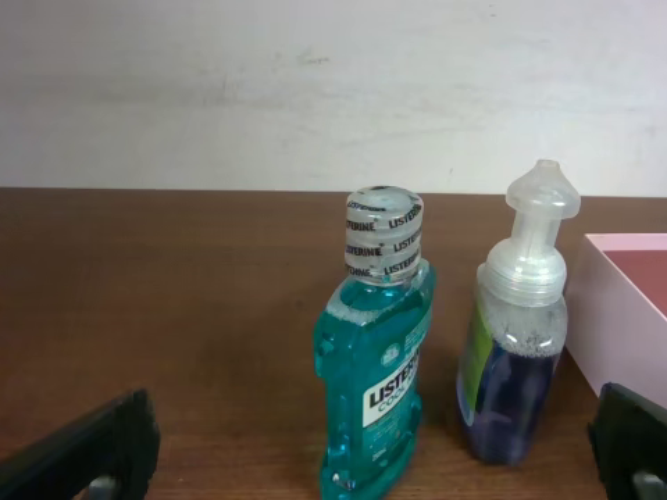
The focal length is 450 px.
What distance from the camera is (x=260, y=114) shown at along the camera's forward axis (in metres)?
0.587

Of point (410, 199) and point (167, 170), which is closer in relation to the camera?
point (410, 199)

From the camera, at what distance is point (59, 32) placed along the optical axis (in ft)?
1.807

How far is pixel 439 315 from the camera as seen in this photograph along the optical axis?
15.37 inches

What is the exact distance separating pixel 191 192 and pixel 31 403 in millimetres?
358

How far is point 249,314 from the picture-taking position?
39.8cm

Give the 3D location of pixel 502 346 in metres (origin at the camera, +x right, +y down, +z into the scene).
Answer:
(0.087, 0.050, 0.224)

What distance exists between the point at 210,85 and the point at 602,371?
52.2 cm

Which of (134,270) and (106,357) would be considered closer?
(106,357)

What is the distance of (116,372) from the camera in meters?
0.342

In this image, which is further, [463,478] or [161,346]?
[161,346]

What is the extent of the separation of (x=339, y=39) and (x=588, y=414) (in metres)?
0.470

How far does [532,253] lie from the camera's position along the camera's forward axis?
216mm

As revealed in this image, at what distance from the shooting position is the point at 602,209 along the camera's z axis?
0.582m

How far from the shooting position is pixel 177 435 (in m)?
0.293

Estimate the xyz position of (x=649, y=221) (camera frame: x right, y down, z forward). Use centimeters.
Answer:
(41.3, -3.7, 54.7)

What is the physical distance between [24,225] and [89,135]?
140 millimetres

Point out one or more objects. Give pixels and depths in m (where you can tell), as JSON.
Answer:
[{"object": "teal mouthwash bottle", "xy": [375, 367], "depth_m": 0.186}, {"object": "clear spray bottle", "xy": [517, 334]}]
